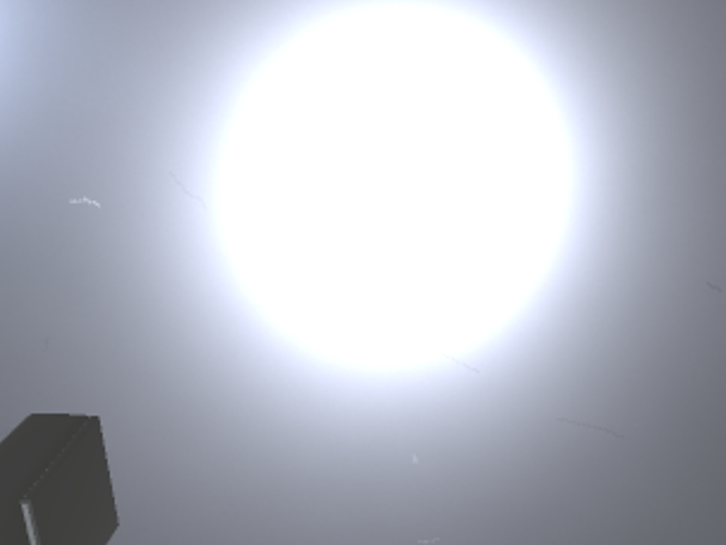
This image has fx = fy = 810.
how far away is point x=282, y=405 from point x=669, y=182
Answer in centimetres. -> It comes to 9.5 centimetres.
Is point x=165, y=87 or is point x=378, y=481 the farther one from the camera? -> The more distant is point x=378, y=481.
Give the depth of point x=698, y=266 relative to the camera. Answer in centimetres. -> Depth: 15.5 centimetres.
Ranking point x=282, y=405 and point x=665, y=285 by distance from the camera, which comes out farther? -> Point x=282, y=405 is deeper.
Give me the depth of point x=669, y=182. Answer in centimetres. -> 14.9 centimetres, roughly.
